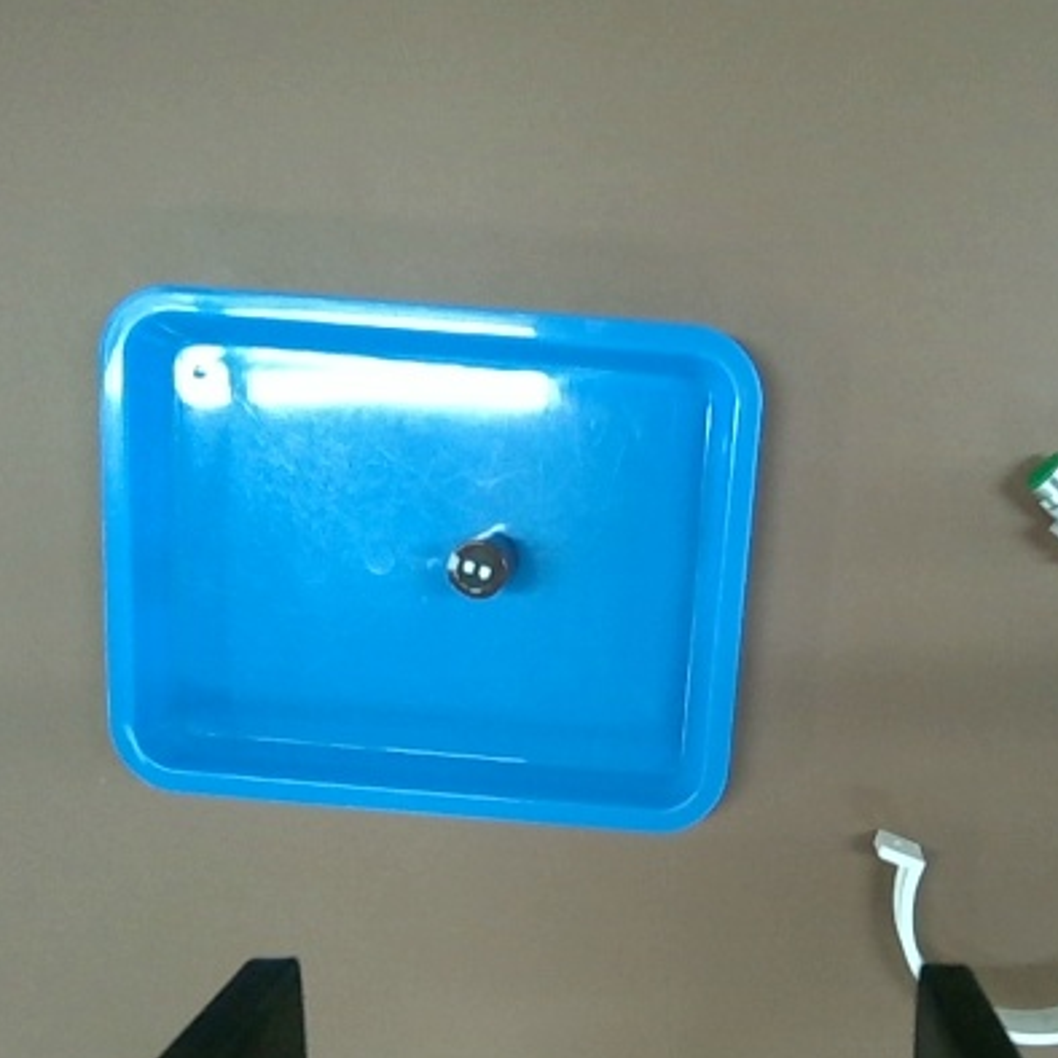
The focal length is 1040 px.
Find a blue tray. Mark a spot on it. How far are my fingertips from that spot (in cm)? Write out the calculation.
Where the fingertips would meet: pixel (609, 1022), depth: about 16.4 cm
Blue tray: pixel (430, 549), depth: about 56.0 cm
Ahead = object depth - fingertip depth = 56.0 - 16.4 = 39.6 cm
Right of the fingertips: about -12.0 cm
Down from the fingertips: about -10.5 cm
Total distance = sqrt(ahead^2 + right^2 + down^2) = sqrt(39.6^2 + (-12.0)^2 + (-10.5)^2) = 42.7 cm
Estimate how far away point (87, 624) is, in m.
0.57
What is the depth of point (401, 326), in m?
0.51
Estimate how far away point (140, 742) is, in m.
0.56
